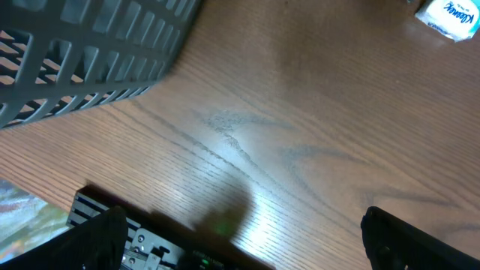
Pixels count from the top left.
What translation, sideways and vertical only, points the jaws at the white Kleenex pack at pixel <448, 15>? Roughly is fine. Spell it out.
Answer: Twenty centimetres right, seven centimetres up.
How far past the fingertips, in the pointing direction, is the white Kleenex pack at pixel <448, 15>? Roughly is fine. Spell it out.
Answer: Nineteen centimetres.
